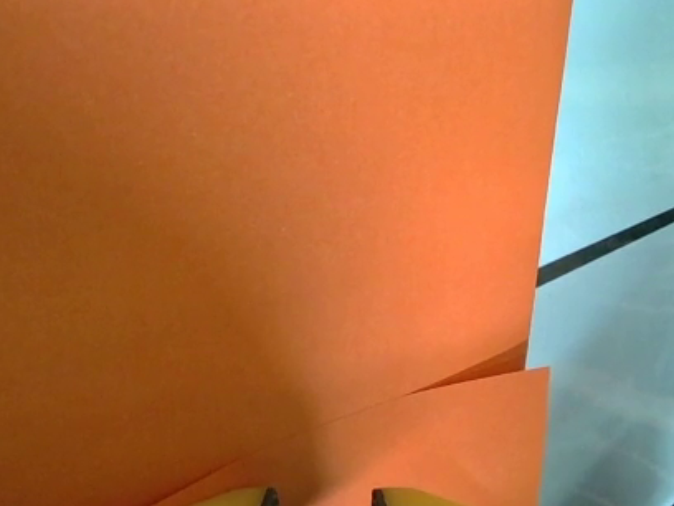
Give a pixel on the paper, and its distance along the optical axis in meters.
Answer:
[220,176], 0.077 meters

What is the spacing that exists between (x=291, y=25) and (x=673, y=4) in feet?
0.35

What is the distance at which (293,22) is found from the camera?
0.08 m

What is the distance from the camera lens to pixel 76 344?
0.227ft

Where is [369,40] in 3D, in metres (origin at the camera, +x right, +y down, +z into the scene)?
(0.004, -0.028, 0.089)

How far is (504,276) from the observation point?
0.394ft

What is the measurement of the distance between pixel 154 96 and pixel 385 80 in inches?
1.38

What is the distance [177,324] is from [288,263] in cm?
1.7

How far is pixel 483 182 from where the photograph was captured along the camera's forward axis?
111 millimetres

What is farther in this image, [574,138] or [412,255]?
[574,138]

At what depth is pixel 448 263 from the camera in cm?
10.8

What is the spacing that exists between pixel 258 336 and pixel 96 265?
0.02 meters

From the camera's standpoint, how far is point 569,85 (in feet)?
0.41

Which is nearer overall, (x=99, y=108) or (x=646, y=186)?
(x=99, y=108)

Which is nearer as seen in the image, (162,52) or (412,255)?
(162,52)

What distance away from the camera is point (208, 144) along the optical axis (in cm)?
7.6

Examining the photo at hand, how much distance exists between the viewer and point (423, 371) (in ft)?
0.36

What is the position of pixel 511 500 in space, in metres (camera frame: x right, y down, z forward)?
(0.037, 0.052, 0.137)
